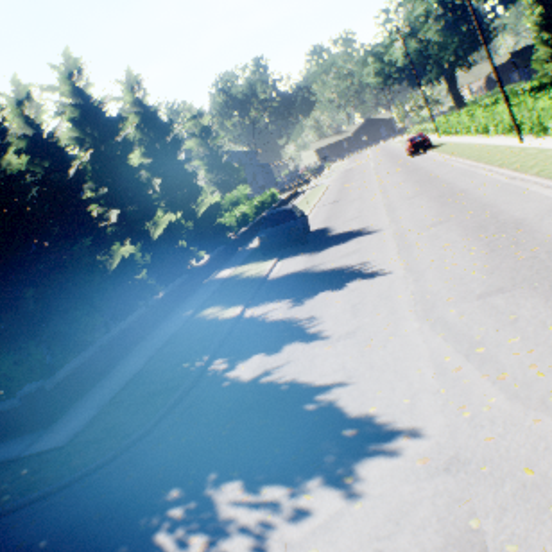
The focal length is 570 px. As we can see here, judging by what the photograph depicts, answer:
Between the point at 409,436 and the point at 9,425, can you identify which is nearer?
the point at 409,436

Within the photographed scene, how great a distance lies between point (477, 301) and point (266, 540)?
596cm

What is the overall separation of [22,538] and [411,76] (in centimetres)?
7969

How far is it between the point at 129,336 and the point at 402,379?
10278 millimetres

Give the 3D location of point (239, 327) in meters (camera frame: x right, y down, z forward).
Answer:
(-1.01, 1.25, 14.69)

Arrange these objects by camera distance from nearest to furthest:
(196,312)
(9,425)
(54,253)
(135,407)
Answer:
1. (135,407)
2. (9,425)
3. (54,253)
4. (196,312)

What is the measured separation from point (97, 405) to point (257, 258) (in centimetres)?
1344

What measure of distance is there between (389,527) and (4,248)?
40.9 feet

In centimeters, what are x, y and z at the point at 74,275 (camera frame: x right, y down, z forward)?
(-540, -4, 1469)

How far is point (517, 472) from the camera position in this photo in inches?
221

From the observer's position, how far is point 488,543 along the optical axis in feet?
16.1

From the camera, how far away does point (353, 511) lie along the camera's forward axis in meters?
5.81

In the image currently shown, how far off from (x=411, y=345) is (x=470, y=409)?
2.51 metres

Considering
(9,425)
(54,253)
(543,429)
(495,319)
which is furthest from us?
(54,253)

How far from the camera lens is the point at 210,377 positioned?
11.5m

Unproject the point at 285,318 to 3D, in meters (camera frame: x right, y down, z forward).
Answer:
(0.14, 0.95, 13.82)

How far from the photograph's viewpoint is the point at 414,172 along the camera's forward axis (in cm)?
3586

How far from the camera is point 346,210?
30.3 m

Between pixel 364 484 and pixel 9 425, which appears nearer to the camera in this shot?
pixel 364 484

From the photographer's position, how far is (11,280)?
46.4 feet

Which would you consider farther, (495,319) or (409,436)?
(495,319)

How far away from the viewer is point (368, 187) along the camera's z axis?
38507 millimetres

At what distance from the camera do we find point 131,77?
27.7 meters
